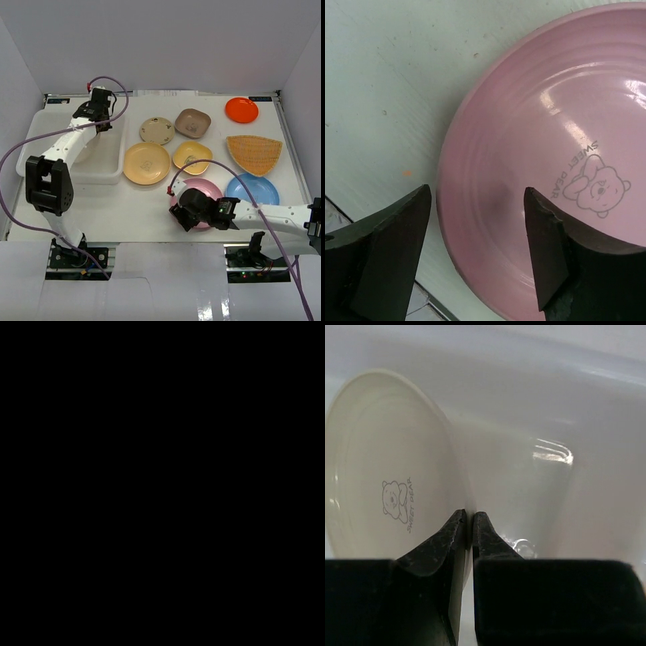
Query: can u tell if the pink plate located at (574, 154) is left or right of gripper
Tell me briefly.
Result: It's right for the pink plate located at (574, 154).
Query: Tool tip moves 5 centimeters along its heading. Still short of the pink plate located at (574, 154) afterwards? (Y/N)
Result: N.
